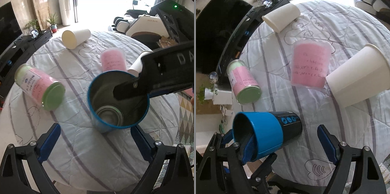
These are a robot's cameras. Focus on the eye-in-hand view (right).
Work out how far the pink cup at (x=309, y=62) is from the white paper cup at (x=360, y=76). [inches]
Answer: Approximately 2.7 in.
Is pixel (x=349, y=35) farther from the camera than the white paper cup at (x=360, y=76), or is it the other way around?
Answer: pixel (x=349, y=35)
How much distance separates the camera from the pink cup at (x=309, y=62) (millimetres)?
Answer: The camera is 119 mm from the pink cup at (x=309, y=62).
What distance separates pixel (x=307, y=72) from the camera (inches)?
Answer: I'd say 4.8 in.
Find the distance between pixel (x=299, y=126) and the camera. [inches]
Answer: About 6.2 in.
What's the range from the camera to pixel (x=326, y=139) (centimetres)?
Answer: The camera is 8.4 cm from pixel (x=326, y=139).
